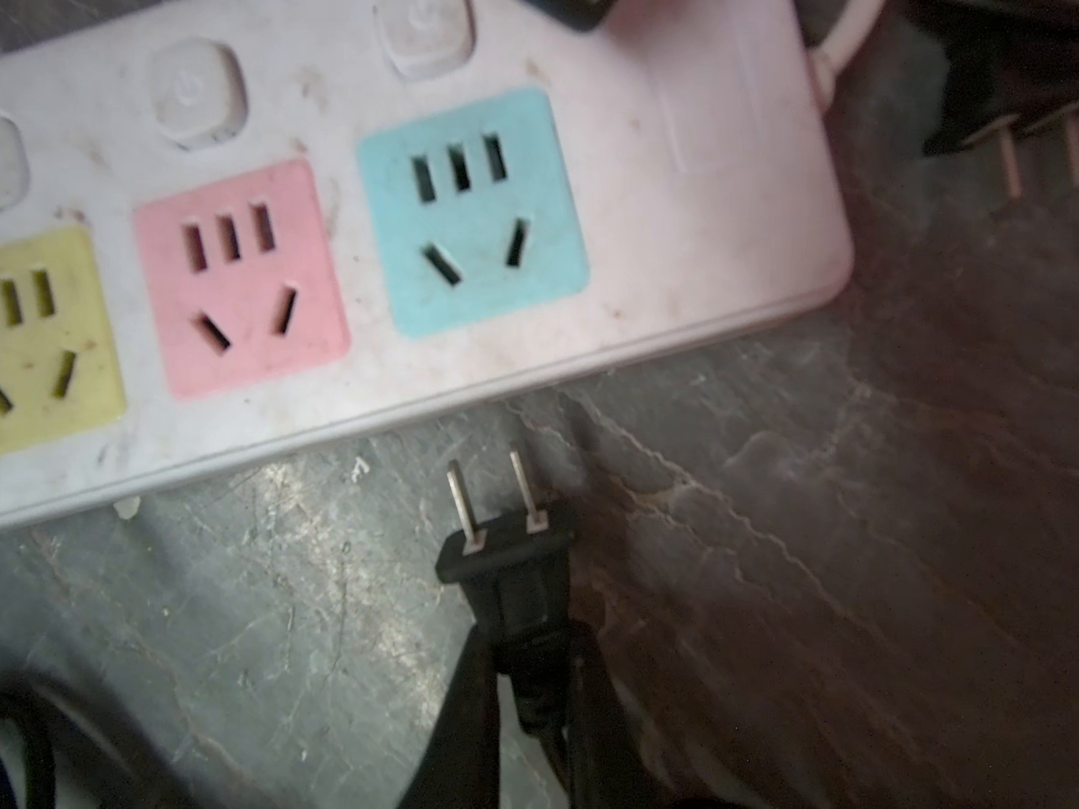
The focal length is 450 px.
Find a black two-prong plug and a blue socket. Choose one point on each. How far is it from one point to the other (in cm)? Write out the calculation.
Black two-prong plug: at (505, 553), depth ≈ 8.2 cm
Blue socket: at (471, 209), depth ≈ 7.8 cm
Offset in the image plane ≈ 5.7 cm
Depth offset = 8.2 - 7.8 = 0.4 cm
Distance = sqrt(offset in the image plane^2 + depth offset^2) = sqrt(5.7^2 + 0.4^2) = 5.7 cm
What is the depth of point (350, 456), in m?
0.109
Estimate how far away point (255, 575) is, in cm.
11.0
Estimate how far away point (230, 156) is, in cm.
8.0
